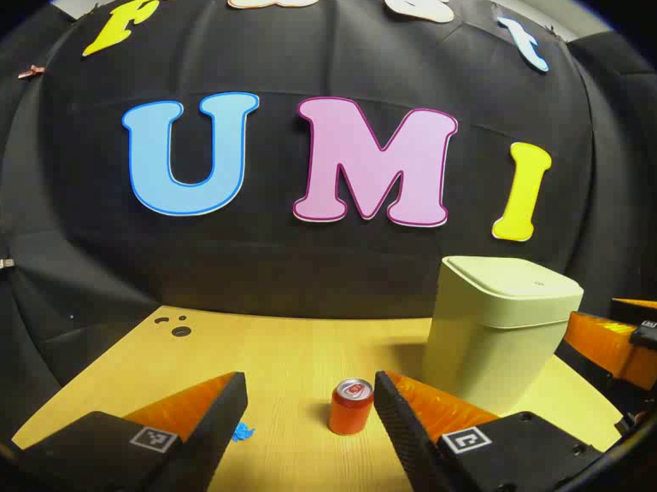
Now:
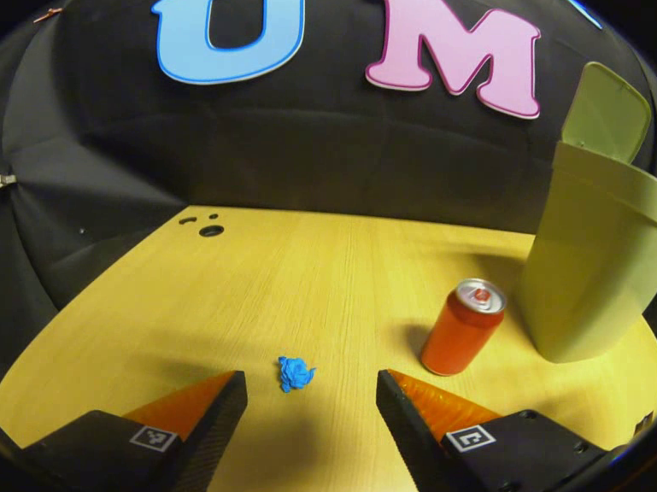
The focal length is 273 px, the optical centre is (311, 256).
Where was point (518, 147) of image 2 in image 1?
[428, 252]
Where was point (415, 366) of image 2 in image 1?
[325, 430]
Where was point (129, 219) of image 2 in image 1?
[111, 309]
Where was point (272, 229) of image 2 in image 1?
[228, 330]
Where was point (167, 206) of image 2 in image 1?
[143, 304]
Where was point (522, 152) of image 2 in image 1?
[433, 256]
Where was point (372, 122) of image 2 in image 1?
[299, 248]
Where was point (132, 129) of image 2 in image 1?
[114, 240]
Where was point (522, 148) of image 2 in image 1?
[432, 252]
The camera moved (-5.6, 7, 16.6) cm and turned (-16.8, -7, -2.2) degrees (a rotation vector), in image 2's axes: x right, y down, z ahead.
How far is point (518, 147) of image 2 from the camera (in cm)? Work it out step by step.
Same point in image 1: (428, 252)
Lens distortion: too large to triangulate
Depth ~ 39.6 cm
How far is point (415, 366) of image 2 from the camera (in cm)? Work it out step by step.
Same point in image 1: (325, 430)
Lens distortion: too large to triangulate
Depth ~ 26.9 cm
